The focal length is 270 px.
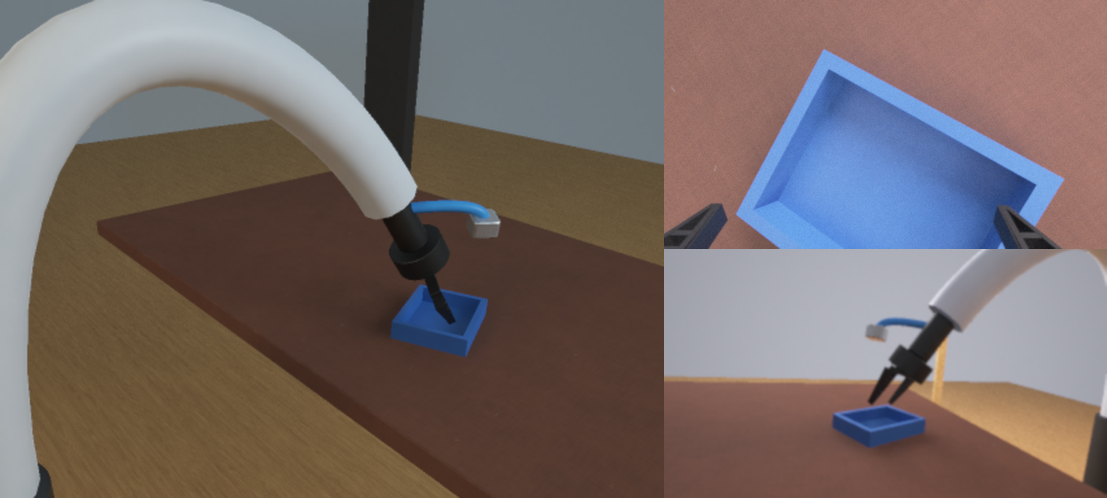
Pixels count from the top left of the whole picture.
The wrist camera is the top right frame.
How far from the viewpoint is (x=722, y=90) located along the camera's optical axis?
0.588 ft

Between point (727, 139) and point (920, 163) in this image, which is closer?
point (920, 163)

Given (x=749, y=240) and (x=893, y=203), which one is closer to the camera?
(x=893, y=203)

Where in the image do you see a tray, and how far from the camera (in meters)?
[884,172], 0.149 meters

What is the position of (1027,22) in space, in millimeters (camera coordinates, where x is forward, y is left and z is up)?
(140, -75, 54)

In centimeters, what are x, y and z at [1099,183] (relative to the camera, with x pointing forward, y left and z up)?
(12.9, -10.4, -2.9)

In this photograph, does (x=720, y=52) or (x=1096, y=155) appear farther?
(x=720, y=52)

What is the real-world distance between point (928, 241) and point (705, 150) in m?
0.155

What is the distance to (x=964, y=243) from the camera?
13.8 centimetres

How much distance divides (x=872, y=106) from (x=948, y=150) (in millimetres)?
49

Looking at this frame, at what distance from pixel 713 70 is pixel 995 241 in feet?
0.655

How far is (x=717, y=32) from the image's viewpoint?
183mm

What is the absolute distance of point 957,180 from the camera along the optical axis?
14.1 cm

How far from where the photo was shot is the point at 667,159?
187 millimetres

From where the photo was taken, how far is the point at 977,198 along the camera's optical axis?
0.452 ft

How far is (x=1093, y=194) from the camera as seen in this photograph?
0.425 feet

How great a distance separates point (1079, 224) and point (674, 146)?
0.821 feet

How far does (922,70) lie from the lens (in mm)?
151
